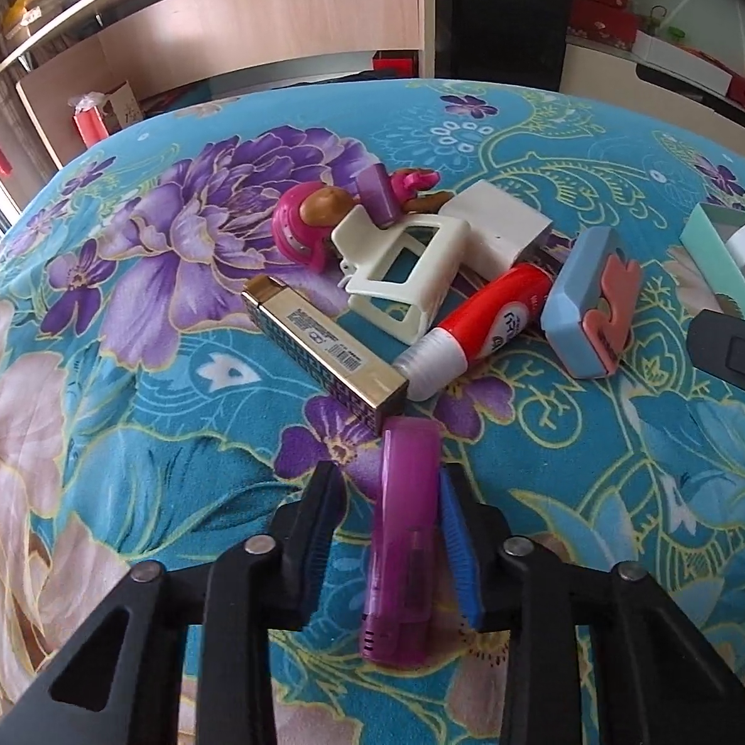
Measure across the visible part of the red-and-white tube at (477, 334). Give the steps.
Real size ≈ 2.1 cm
Endpoints: (458, 307), (491, 353)
Size in the image = √((491 - 458)² + (353 - 307)²) = 57 px
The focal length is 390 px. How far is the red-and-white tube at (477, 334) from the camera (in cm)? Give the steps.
Distance from the camera = focal length · real size / size in the image = 390 · 2.1 / 57 = 14.4 cm
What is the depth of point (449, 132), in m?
0.232
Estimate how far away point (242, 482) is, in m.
0.127
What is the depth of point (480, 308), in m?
0.136
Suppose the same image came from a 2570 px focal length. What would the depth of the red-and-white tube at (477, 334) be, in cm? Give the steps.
Distance from the camera = focal length · real size / size in the image = 2570 · 2.1 / 57 = 94.7 cm
